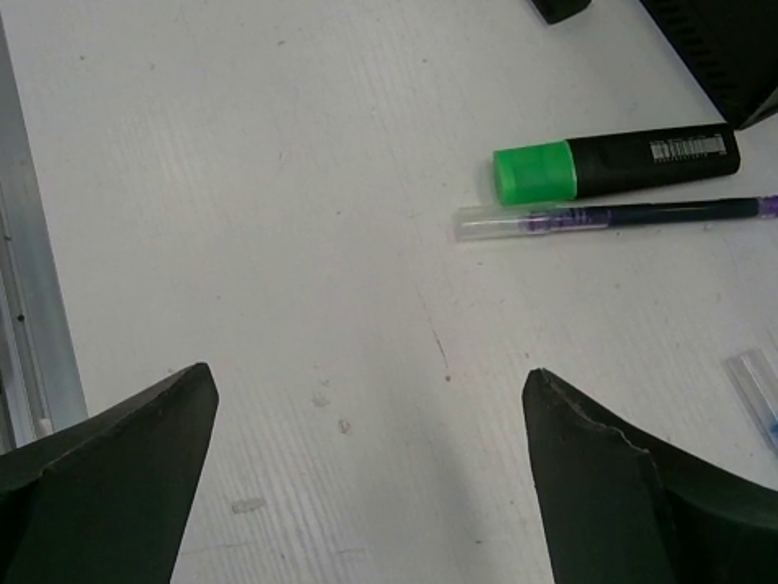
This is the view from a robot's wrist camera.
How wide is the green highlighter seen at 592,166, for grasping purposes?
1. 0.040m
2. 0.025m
2. 0.025m
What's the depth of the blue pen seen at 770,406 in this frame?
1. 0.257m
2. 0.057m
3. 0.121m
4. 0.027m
1. 0.257m
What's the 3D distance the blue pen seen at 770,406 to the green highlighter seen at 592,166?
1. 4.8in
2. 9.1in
1. 4.8in
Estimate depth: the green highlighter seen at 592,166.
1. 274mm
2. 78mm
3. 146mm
1. 274mm
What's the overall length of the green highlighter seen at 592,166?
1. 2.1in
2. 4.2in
2. 4.2in
